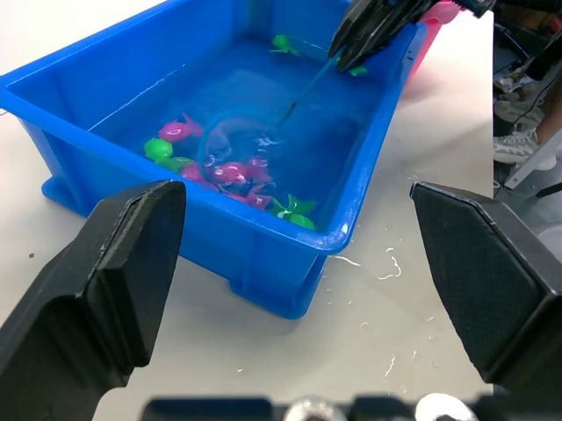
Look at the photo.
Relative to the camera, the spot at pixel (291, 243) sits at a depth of 14.2 centimeters.
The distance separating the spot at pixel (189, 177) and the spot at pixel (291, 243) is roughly 10.4 centimeters.
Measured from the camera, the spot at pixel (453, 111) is 39.6 centimeters away.
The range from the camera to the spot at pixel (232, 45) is 34.6 centimeters.
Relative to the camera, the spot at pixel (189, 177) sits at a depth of 21.8 centimeters.
